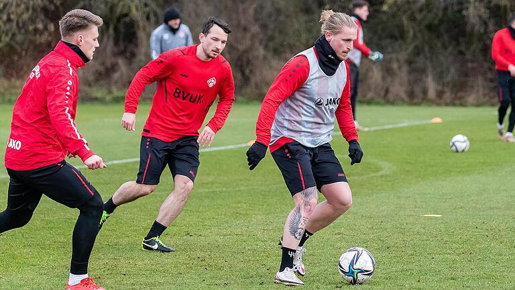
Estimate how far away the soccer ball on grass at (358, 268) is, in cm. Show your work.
Edge pixels: (337, 265), (375, 265)
Real span ≈ 26.3 cm
Apparent span = 375 - 337 = 38 px
Focal length ≈ 1630 px
Distance = focal length * real span / apparent span = 1630 * 26.3 / 38 = 1128.1 cm
